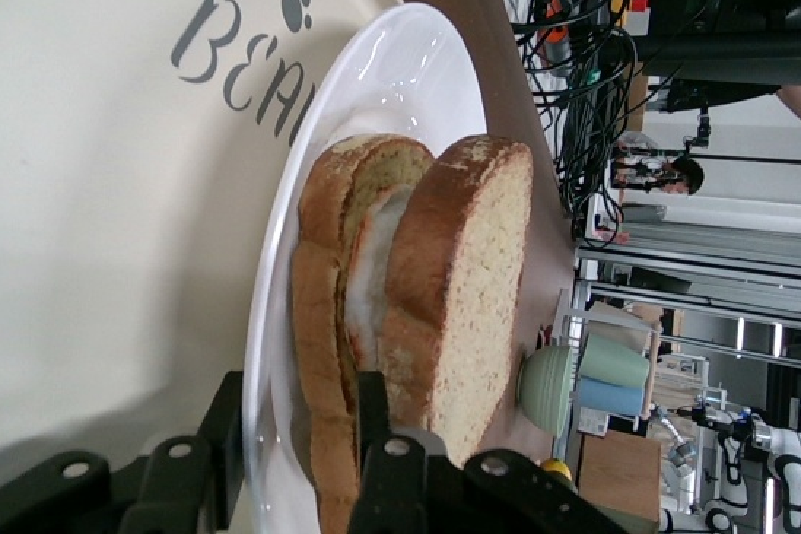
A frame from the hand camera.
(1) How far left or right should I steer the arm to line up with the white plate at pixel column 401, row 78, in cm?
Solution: Something like 3.6 cm right.
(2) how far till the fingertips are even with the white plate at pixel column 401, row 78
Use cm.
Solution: Something like 7.8 cm.
